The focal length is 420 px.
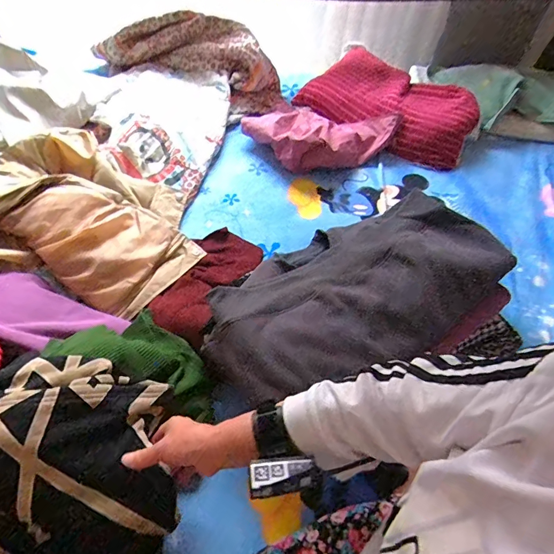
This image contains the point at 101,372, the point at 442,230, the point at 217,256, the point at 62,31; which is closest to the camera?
the point at 101,372

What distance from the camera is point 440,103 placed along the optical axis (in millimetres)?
1074

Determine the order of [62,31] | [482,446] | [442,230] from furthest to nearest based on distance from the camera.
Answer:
[62,31] → [442,230] → [482,446]

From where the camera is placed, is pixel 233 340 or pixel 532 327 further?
pixel 532 327

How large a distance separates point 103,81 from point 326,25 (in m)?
0.761

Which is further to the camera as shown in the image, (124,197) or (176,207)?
(176,207)

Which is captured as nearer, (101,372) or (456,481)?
(456,481)

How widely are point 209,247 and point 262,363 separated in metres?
0.345

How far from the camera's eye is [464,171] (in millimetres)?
1067

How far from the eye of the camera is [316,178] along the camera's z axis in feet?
3.273

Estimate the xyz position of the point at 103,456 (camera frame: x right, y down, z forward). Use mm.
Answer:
(-207, 214, 495)

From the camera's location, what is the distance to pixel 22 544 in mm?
479

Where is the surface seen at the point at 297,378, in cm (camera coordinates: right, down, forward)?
(2.7, 13.7, 56.1)

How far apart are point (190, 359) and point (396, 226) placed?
437mm

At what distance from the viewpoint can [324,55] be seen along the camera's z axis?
143.5cm

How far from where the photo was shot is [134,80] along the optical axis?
1.085 meters

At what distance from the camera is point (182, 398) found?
1.945 ft

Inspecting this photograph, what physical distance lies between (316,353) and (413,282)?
23.5 cm

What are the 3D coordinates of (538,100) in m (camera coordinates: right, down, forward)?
(0.682, -0.461, 1.084)

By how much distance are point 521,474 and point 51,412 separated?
1.518 ft

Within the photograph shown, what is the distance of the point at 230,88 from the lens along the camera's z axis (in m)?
1.087

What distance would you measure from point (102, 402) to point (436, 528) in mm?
392

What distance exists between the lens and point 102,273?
0.724 metres
